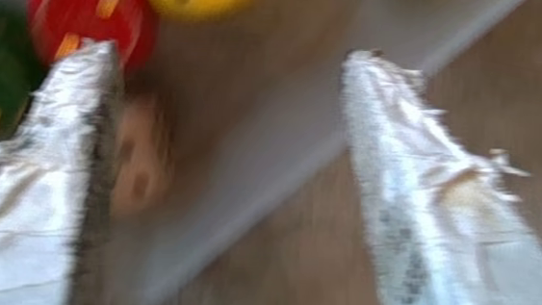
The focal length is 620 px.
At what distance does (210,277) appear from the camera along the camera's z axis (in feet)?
1.320

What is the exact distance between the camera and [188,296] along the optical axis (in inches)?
16.11

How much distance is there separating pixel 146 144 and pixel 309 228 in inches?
5.30

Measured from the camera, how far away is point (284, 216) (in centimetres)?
38.4

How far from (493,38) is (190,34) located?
0.158 metres

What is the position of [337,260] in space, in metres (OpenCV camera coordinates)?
(0.039, 0.067, 0.404)

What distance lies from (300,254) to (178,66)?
0.147 meters

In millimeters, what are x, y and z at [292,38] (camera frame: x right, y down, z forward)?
(10, -60, 327)

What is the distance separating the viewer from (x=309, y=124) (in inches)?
11.93

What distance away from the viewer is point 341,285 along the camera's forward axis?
1.359 ft

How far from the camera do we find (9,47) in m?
0.268

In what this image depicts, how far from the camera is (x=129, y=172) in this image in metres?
0.298

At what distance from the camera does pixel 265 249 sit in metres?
0.395

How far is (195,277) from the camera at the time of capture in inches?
15.78

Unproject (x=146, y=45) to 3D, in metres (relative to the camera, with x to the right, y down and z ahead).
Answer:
(-0.058, -0.049, 0.277)

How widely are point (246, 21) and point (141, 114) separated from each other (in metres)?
0.074
